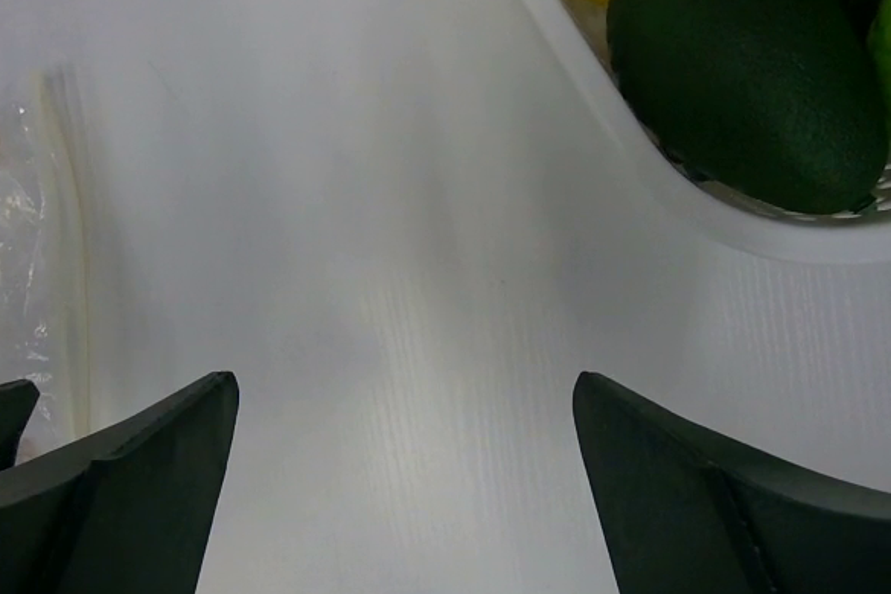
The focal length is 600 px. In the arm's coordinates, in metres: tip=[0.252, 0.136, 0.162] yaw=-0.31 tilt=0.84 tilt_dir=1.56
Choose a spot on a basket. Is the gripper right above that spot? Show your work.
Basket: at (744, 223)
Going straight down, the gripper lands at: (504, 324)
Offset right in the image ≈ 0.087 m
Offset up in the image ≈ 0.043 m
Image right, in the arm's axes = (cos(yaw), sin(yaw)) = (cos(-0.31), sin(-0.31)) = (0.952, -0.305)
Image up, in the arm's axes = (-sin(yaw), cos(yaw)) = (0.305, 0.952)
Move = offset right * image right + offset up * image up = 0.087 * (0.952, -0.305) + 0.043 * (0.305, 0.952) = (0.096, 0.014) m
New position = tip + move = (0.252, 0.136) + (0.096, 0.014) = (0.348, 0.150) m
Length of the move = sqrt(0.096^2 + 0.014^2) = 0.097 m
Lined up (within 0.02 m)? 0.097 >= 0.02, so no
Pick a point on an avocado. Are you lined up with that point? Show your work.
Avocado: at (740, 60)
Going straight down, the gripper lands at: (504, 324)
Offset right in the image ≈ 0.083 m
Offset up in the image ≈ 0.088 m
Image right, in the arm's axes = (cos(yaw), sin(yaw)) = (cos(-0.31), sin(-0.31)) = (0.952, -0.305)
Image up, in the arm's axes = (-sin(yaw), cos(yaw)) = (0.305, 0.952)
Move = offset right * image right + offset up * image up = 0.083 * (0.952, -0.305) + 0.088 * (0.305, 0.952) = (0.106, 0.058) m
New position = tip + move = (0.252, 0.136) + (0.106, 0.058) = (0.358, 0.194) m
Length of the move = sqrt(0.106^2 + 0.058^2) = 0.121 m
Lined up (within 0.02 m)? 0.121 >= 0.02, so no
